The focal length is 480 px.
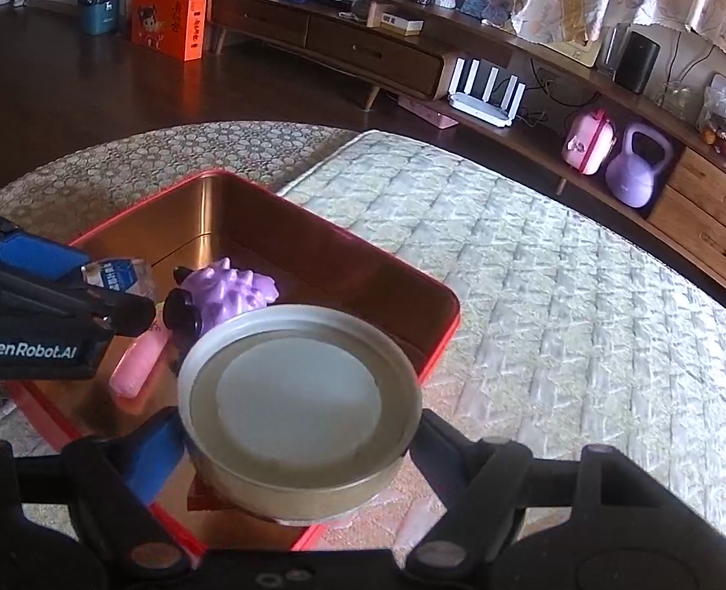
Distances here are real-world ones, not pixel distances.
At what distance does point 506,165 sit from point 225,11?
4.536 ft

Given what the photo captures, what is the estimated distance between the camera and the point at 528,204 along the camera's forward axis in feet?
1.565

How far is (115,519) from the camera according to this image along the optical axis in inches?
2.29

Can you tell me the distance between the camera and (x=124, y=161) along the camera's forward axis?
15.72 inches

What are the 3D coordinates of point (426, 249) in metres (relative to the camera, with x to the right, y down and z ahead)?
(0.052, -0.037, 0.392)

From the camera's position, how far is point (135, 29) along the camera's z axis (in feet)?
6.489

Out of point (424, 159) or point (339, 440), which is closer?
point (339, 440)

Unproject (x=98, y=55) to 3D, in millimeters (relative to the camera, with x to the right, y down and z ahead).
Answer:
(-1256, -1196, 1897)

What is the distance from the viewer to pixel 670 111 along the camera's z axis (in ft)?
4.651

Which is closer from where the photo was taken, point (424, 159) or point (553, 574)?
point (553, 574)

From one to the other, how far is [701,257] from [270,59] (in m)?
1.979

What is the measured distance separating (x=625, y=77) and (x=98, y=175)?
169.5 centimetres

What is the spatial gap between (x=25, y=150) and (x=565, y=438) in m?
1.642

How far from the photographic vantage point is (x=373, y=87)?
175.5 centimetres

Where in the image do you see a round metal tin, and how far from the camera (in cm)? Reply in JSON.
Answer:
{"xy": [301, 399], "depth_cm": 13.2}

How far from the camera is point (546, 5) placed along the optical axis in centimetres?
139.4

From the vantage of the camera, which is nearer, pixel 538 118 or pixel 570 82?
pixel 570 82

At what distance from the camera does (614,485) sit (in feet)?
0.257
